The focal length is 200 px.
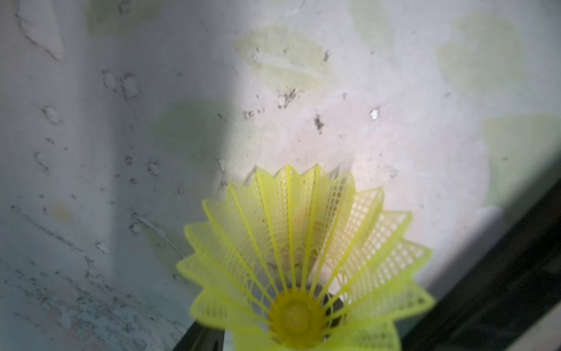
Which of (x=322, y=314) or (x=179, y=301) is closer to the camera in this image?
(x=322, y=314)

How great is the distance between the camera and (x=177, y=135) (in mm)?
84

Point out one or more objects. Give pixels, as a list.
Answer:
- shuttlecock [303,242]

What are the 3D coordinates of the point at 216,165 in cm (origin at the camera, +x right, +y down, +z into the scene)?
(-2.6, -0.9, 8.7)

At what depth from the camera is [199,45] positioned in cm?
7.3

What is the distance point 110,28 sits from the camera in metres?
0.074

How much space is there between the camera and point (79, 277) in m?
0.117

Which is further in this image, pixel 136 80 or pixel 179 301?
pixel 179 301

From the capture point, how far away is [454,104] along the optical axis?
0.228ft

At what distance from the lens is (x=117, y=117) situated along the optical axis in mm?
84

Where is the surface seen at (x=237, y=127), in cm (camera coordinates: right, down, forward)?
(-1.5, -2.3, 8.1)

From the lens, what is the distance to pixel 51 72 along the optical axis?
8.1 centimetres

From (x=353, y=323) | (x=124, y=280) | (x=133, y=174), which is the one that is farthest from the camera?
(x=124, y=280)

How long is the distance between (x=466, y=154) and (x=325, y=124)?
54 mm

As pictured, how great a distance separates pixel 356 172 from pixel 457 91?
4.1 cm

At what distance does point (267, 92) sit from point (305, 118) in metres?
0.018

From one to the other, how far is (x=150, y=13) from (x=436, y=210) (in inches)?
5.18

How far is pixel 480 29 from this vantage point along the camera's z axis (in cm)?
6.3
